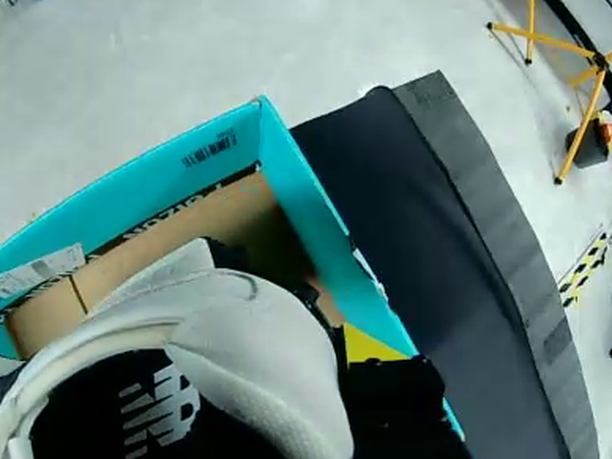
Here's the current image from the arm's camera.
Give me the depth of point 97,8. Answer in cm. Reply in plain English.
The depth is 114.3 cm.
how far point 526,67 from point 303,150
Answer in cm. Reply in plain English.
Roughly 179.5 cm in a straight line.
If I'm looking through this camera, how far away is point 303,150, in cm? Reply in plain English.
It's roughly 36.3 cm from the lens.
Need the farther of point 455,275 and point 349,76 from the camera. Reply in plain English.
Point 349,76.
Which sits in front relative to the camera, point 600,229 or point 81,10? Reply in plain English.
Point 81,10.
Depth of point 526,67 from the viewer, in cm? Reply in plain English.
138.9 cm from the camera.
